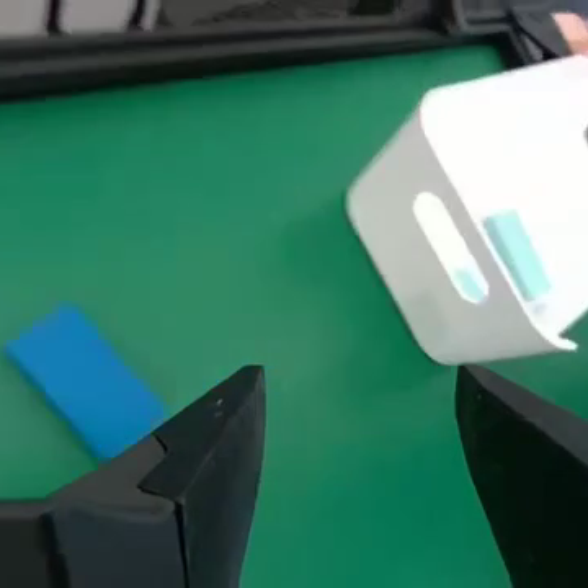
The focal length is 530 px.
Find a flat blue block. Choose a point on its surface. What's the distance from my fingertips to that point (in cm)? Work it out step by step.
Where the fingertips would meet: pixel (360, 392), depth ~ 11.0 cm
Flat blue block: pixel (87, 379), depth ~ 19.6 cm
Ahead = object depth - fingertip depth = 19.6 - 11.0 = 8.6 cm
Right of the fingertips ~ -9.3 cm
Down from the fingertips ~ 1.1 cm
Straight-line distance = sqrt(ahead**2 + right**2 + down**2) = sqrt(8.6**2 + (-9.3)**2 + 1.1**2) = 12.7 cm
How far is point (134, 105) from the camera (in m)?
0.255
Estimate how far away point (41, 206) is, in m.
0.221
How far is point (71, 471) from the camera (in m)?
0.197
